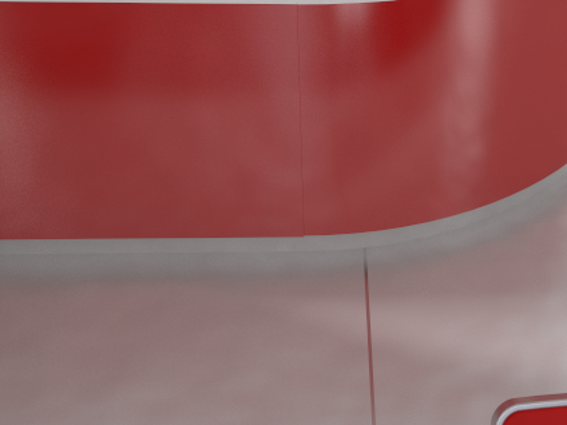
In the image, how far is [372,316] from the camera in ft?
11.2

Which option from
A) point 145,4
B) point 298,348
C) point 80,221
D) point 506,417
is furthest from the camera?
point 80,221

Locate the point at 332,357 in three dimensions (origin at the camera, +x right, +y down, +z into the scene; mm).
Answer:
(135, 404, 3301)

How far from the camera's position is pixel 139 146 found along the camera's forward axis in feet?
11.1

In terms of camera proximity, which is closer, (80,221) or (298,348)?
(298,348)

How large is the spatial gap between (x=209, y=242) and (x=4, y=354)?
26.8 inches

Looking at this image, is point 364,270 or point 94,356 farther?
point 364,270

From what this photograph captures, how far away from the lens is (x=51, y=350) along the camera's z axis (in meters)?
3.36

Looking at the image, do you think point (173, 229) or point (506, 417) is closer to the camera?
point (506, 417)

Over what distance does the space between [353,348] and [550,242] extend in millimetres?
777

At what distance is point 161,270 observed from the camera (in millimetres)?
3613

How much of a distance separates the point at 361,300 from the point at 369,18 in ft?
2.75

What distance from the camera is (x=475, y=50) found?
10.8 feet

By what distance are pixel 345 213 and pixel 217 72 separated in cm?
59

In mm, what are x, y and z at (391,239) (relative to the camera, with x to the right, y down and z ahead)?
(332, 84, 3668)

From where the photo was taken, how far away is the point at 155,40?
10.4 ft

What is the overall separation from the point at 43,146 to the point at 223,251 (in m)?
0.62

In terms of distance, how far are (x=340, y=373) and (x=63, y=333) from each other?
790 millimetres

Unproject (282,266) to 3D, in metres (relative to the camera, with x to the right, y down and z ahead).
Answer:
(0.00, 0.16, 3.61)

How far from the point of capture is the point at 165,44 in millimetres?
3182

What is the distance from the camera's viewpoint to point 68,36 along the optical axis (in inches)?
125

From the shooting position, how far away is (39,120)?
334 centimetres

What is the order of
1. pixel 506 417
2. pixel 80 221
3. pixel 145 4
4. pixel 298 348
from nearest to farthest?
pixel 506 417 → pixel 145 4 → pixel 298 348 → pixel 80 221
